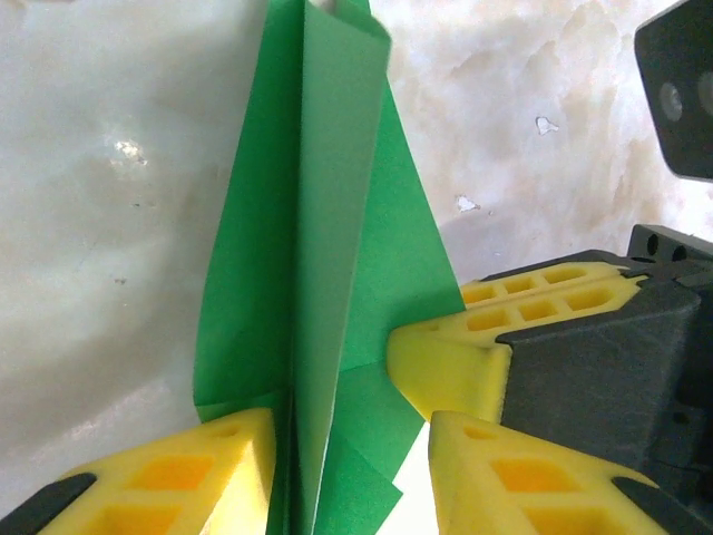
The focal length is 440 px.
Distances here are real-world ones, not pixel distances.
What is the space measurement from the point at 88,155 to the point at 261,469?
0.238 feet

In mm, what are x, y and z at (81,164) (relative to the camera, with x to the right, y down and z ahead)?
(-55, -22, 90)

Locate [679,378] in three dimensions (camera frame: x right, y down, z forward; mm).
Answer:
(70, 23, 91)

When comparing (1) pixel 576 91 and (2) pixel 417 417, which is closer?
(2) pixel 417 417

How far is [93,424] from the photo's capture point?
0.334ft

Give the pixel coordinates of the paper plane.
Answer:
[335, 213]

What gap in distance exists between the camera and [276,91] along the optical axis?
4.16 inches

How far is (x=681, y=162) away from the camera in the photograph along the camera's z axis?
0.406 feet

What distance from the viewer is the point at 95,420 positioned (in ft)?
0.335

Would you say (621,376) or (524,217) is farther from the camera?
(524,217)

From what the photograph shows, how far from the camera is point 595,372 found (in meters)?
0.091

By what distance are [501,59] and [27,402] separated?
6.74 inches

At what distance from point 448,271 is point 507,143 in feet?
0.236

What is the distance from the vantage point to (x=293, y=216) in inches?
4.38

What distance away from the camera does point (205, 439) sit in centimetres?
7.6

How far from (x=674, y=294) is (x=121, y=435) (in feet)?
0.427

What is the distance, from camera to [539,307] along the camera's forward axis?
10.9 centimetres

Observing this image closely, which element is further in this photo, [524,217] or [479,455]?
[524,217]
